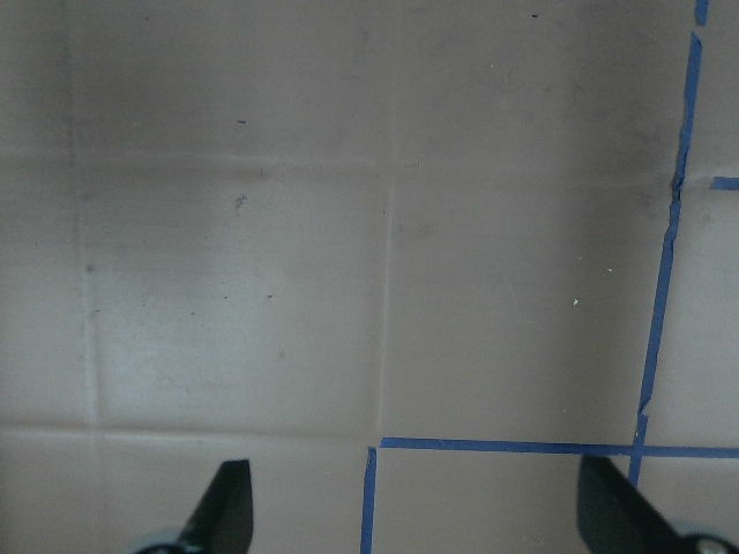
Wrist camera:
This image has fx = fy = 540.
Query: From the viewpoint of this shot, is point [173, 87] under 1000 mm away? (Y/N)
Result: Y
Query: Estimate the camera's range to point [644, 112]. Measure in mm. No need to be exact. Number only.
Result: 423
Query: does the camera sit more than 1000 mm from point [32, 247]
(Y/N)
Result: N
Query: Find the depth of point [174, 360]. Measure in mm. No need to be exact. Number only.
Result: 461
